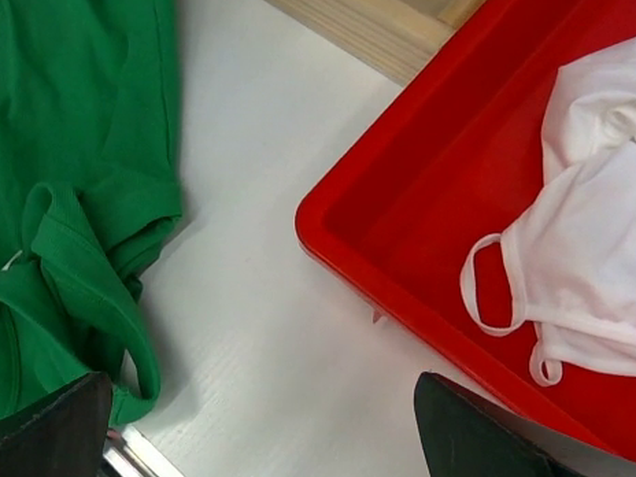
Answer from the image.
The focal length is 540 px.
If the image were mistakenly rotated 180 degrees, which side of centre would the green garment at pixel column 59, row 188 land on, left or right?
right

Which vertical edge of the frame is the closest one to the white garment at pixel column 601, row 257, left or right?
right

